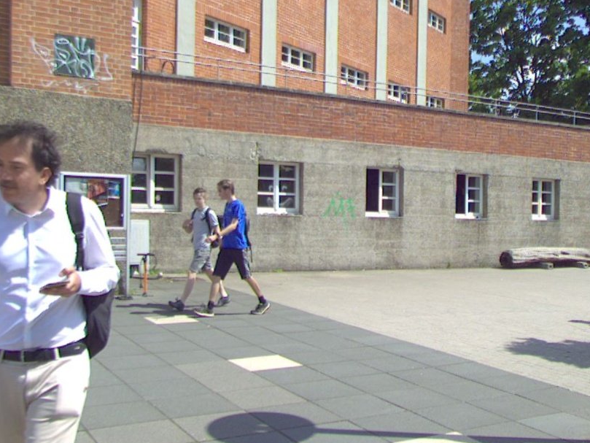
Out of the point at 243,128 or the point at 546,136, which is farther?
the point at 546,136

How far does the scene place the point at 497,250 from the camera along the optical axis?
19.9 metres

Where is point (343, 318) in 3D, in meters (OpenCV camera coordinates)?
(0.68, 1.30, 10.04)

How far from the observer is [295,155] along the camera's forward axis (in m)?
16.7

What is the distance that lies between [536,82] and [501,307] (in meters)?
30.3

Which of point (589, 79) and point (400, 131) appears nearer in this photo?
point (400, 131)

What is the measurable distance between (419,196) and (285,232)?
13.2 feet

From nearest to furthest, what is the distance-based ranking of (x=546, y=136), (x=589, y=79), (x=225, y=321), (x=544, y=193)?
(x=225, y=321) → (x=546, y=136) → (x=544, y=193) → (x=589, y=79)

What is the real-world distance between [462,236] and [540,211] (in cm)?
337

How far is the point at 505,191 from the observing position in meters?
20.1

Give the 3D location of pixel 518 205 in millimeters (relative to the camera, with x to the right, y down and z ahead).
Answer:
(6415, -437, 20294)

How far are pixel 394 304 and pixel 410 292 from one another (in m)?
1.76

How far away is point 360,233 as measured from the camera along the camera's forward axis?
697 inches

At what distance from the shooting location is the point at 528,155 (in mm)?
20473

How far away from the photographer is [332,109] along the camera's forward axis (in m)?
17.2

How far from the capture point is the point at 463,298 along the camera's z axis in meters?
12.5

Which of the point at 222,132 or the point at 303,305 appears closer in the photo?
the point at 303,305

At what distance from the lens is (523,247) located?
1998cm

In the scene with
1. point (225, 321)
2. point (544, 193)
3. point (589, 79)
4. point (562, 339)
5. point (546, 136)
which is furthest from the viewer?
point (589, 79)

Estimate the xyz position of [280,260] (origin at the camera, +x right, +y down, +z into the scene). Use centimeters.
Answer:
(-30, 87, 1663)

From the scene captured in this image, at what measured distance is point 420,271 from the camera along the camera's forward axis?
17.8 m

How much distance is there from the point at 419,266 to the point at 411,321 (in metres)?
8.81

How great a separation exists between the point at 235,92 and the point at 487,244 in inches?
326
